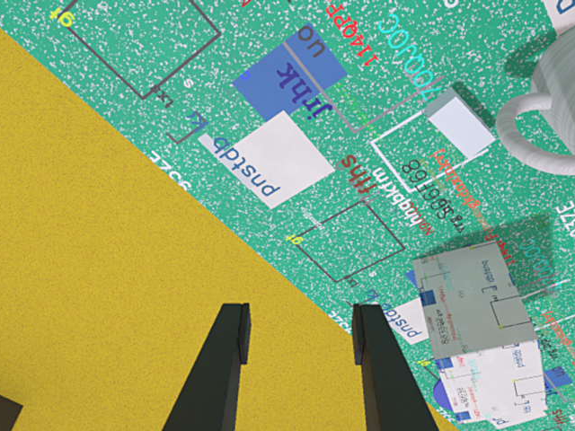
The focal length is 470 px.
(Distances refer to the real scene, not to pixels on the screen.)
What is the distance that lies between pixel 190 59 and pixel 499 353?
0.278 m

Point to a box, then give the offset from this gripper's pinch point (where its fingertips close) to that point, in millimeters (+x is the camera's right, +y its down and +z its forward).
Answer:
[480,334], offset (129, 53, 180)

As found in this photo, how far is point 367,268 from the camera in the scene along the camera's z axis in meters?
0.407

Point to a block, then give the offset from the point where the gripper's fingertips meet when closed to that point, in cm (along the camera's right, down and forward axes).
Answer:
(459, 123), offset (10.6, -8.9, 15.4)

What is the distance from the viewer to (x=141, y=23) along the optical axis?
0.925 feet

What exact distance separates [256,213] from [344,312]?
142mm

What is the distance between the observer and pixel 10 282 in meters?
1.600

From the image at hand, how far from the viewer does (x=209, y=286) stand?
1579 mm

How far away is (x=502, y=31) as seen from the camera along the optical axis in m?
0.275

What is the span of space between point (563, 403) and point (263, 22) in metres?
0.537

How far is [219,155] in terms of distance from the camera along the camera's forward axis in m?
0.339

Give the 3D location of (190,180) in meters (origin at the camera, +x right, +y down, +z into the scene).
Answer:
(-0.072, -0.026, 0.354)

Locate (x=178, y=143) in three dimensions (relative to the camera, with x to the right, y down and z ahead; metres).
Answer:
(-0.076, -0.051, 0.334)

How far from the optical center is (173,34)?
285mm

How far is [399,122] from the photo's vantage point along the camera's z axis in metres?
0.316
